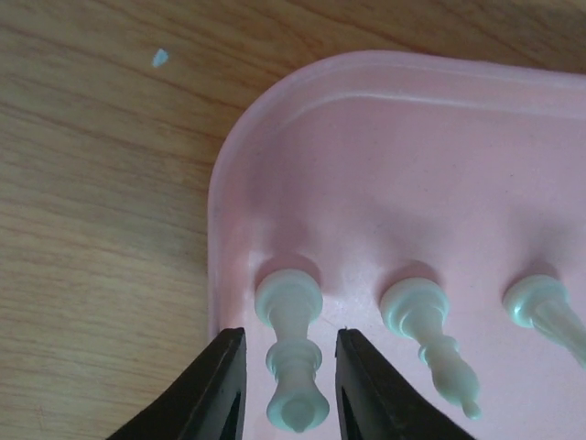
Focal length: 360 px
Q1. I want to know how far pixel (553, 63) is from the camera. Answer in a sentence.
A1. Looking through the camera, pixel (553, 63) is about 0.083m away.

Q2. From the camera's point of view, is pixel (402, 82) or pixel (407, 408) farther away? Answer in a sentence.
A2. Ranking pixel (407, 408) and pixel (402, 82) by depth, the farther comes out as pixel (402, 82).

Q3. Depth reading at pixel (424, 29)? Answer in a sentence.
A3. The image puts pixel (424, 29) at a depth of 0.078m.

